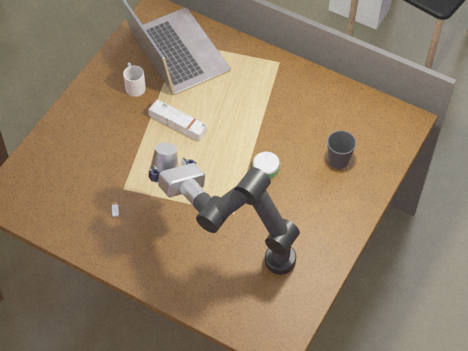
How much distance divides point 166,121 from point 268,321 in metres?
0.76

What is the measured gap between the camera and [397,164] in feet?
10.18

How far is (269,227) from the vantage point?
2737 mm

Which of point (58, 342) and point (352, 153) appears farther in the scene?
point (58, 342)

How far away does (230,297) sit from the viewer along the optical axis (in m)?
2.84

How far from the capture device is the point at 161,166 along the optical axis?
2.85 metres

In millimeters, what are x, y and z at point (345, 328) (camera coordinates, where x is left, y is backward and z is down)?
(-400, -3548, 549)

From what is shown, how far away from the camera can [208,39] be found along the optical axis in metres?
3.37

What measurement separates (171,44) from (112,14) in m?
1.11

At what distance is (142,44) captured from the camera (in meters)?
3.29

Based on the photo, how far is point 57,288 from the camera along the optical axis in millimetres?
3629

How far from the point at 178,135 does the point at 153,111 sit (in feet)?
0.37

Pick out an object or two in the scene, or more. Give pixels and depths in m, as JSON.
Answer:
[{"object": "cup", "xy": [340, 148], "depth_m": 3.107}, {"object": "mug", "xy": [134, 80], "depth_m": 3.182}]

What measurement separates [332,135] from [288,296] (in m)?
0.53

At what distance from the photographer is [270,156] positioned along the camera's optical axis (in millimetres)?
3074

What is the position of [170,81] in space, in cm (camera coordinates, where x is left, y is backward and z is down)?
(20.3, -317.9, -30.2)

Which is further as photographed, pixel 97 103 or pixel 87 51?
pixel 87 51

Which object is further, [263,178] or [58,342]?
[58,342]
